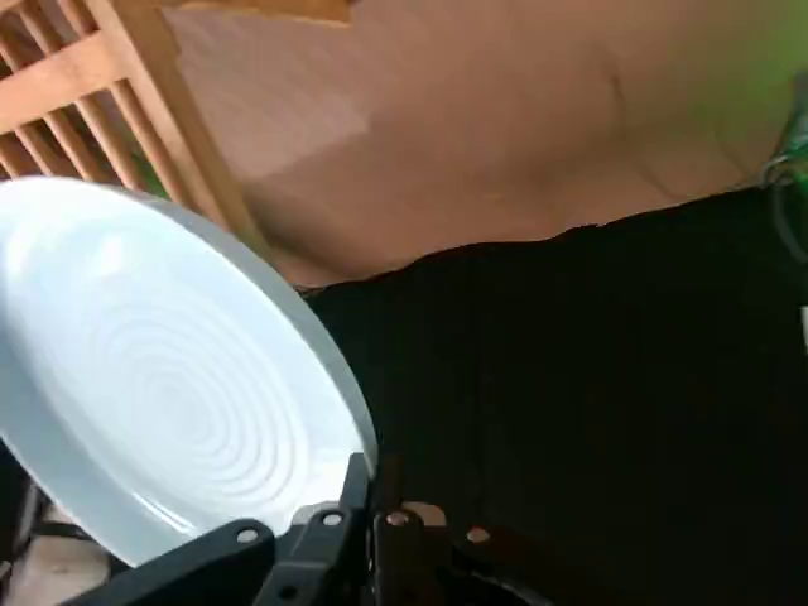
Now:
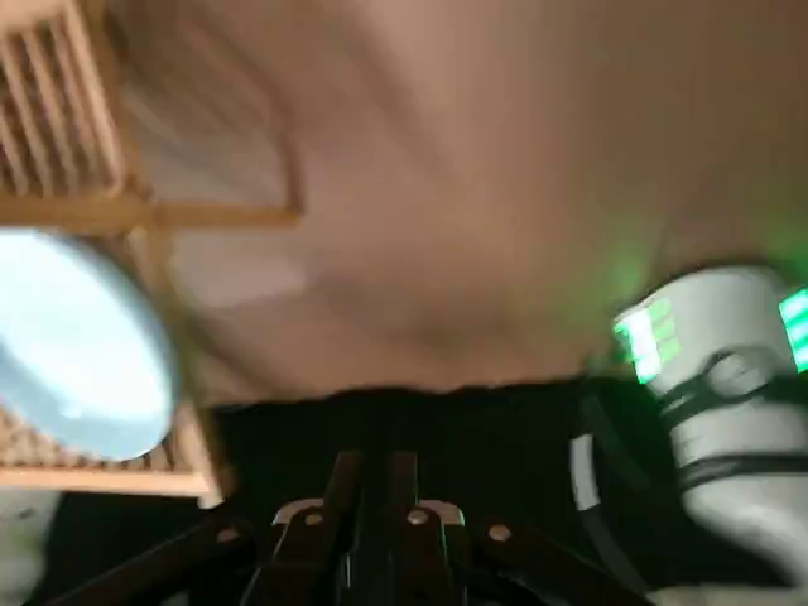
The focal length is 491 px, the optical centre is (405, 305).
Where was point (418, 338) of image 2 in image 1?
[517, 175]
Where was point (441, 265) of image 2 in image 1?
[557, 52]
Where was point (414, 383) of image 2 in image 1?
[509, 235]
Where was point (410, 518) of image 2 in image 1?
on the gripper
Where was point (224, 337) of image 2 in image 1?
[280, 217]
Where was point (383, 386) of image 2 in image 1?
[470, 246]
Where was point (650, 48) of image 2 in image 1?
out of view
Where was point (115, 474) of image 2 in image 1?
hidden
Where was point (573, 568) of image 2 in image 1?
on the gripper
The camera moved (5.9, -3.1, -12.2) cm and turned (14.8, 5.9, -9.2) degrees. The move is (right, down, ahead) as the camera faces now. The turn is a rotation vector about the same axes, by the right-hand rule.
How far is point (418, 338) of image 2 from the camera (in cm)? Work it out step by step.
In image 1: (517, 175)
Lens distortion: small
Without the rotation = (517, 175) rotated by (-14.8, -5.9, 9.2) degrees = (471, 320)
Shift in x = 471 - 418 = 53 px
Pixels from centre = 471 - 405 = 66 px
Depth = (focal length * move right - pixels from centre * move ahead) / shift = (491 * 5.9 - 66 * (-12.2)) / 53 = (2896.9 - (-805.2)) / 53 = 3702.1 / 53 = 69.9 cm
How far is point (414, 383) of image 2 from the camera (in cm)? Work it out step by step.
In image 1: (509, 235)
Lens distortion: small
Without the rotation = (509, 235) rotated by (-14.8, -5.9, 9.2) degrees = (457, 375)
Shift in x = 457 - 414 = 43 px
Pixels from centre = 457 - 405 = 52 px
Depth = (focal length * move right - pixels from centre * move ahead) / shift = (491 * 5.9 - 52 * (-12.2)) / 43 = (2896.9 - (-634.4)) / 43 = 3531.3 / 43 = 82.1 cm
